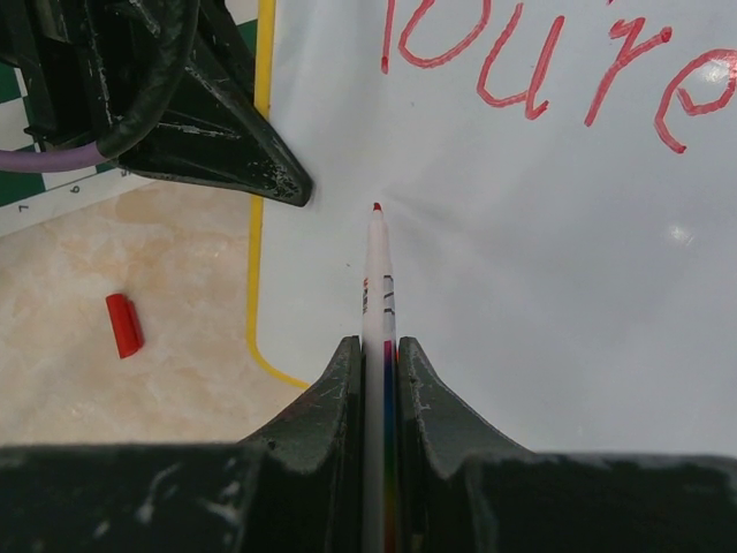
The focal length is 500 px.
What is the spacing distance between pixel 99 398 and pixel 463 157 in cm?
28.8

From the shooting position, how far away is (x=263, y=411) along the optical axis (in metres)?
0.324

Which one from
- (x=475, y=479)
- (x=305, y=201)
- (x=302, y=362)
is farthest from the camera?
(x=302, y=362)

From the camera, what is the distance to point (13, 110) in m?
0.367

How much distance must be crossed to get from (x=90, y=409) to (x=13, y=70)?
24.9cm

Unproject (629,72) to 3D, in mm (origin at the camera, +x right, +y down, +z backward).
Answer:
(80, -63, -148)

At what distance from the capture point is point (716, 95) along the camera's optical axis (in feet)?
0.467

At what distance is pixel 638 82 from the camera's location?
0.148 metres

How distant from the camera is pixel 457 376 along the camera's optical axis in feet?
0.821

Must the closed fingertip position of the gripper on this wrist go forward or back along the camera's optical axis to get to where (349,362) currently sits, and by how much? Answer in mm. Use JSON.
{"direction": "back", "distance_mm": 33}

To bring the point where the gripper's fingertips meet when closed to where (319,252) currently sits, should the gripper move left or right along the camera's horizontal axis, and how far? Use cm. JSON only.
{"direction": "left", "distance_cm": 2.8}

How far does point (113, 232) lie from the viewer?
1.147 ft

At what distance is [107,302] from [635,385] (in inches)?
12.38

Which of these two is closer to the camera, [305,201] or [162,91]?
[162,91]

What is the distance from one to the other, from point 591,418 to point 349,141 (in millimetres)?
172

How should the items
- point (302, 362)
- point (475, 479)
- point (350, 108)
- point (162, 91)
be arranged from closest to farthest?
point (475, 479) → point (162, 91) → point (350, 108) → point (302, 362)

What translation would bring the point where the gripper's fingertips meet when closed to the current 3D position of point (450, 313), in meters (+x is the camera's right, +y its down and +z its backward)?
(0.033, -0.004, -0.081)

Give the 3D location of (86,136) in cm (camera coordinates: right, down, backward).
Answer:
(-11.1, -5.5, -20.3)

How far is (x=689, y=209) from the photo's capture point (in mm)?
163

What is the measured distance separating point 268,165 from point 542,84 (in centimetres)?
10.8

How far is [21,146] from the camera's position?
14.28 inches

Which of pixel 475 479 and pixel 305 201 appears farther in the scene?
pixel 305 201

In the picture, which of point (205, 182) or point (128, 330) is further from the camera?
point (128, 330)

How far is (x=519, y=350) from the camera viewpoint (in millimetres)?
226

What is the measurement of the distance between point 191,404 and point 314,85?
0.754 ft

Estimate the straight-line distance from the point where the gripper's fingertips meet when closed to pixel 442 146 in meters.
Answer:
0.081

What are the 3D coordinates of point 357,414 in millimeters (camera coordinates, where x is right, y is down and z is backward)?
(-2, 24, -88)
